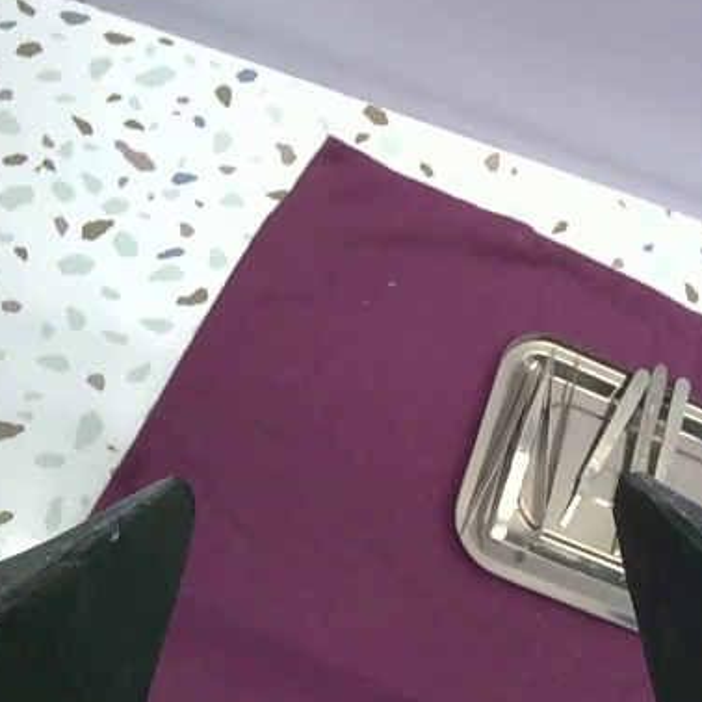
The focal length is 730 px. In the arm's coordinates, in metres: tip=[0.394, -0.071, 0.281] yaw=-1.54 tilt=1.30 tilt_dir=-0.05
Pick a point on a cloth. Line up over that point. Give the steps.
Cloth: at (348, 662)
Spot straight below the gripper: (286, 622)
Gap right in the image ~ 0.034 m
Gap up in the image ~ -0.019 m
Image right, in the arm's axes = (cos(yaw), sin(yaw)) = (cos(-1.54), sin(-1.54)) = (0.031, -1.000)
Image up, in the arm's axes = (-sin(yaw), cos(yaw)) = (1.000, 0.031)
Move = gap right * image right + gap up * image up = 0.034 * (0.031, -1.000) + (-0.019) * (1.000, 0.031) = (-0.018, -0.035) m
Goal = tip + move = (0.394, -0.071) + (-0.018, -0.035) = (0.376, -0.106) m
Length of the move = sqrt((-0.018)**2 + (-0.035)**2) = 0.039 m
Lined up to begin with (within 0.02 m)? 0.039 >= 0.02, so no
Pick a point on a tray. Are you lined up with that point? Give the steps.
Tray: at (571, 565)
Spot straight below the gripper: (286, 622)
Gap right in the image ~ 0.163 m
Gap up in the image ~ 0.036 m
Image right, in the arm's axes = (cos(yaw), sin(yaw)) = (cos(-1.54), sin(-1.54)) = (0.031, -1.000)
Image up, in the arm's axes = (-sin(yaw), cos(yaw)) = (1.000, 0.031)
Move = gap right * image right + gap up * image up = 0.163 * (0.031, -1.000) + 0.036 * (1.000, 0.031) = (0.041, -0.162) m
Goal = tip + move = (0.394, -0.071) + (0.041, -0.162) = (0.435, -0.233) m
Length of the move = sqrt(0.041**2 + (-0.162)**2) = 0.167 m
Lined up (within 0.02 m)? 0.167 >= 0.02, so no
